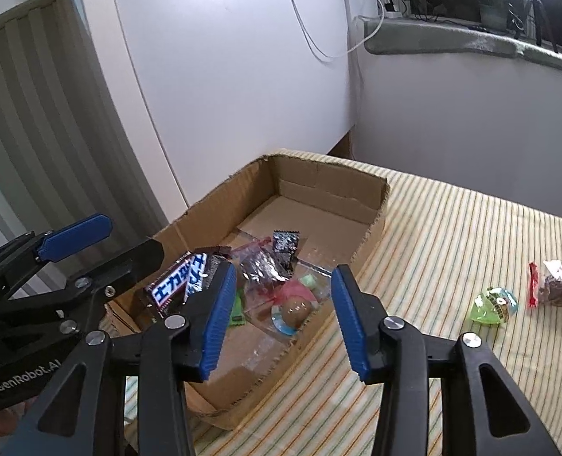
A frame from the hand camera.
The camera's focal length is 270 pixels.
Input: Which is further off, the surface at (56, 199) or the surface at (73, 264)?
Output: The surface at (73, 264)
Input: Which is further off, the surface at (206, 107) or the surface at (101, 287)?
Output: The surface at (206, 107)
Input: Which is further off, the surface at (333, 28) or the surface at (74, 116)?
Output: The surface at (333, 28)
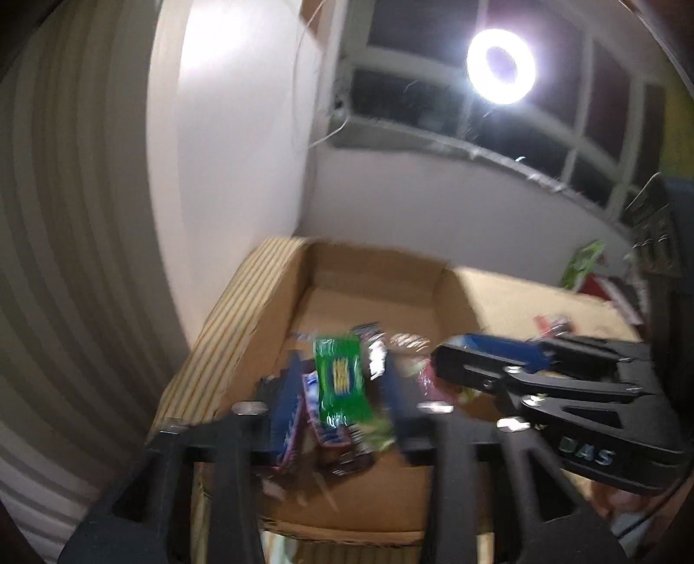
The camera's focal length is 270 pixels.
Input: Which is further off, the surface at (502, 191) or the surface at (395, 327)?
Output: The surface at (502, 191)
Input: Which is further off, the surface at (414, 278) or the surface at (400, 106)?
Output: The surface at (400, 106)
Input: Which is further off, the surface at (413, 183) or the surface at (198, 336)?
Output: The surface at (413, 183)
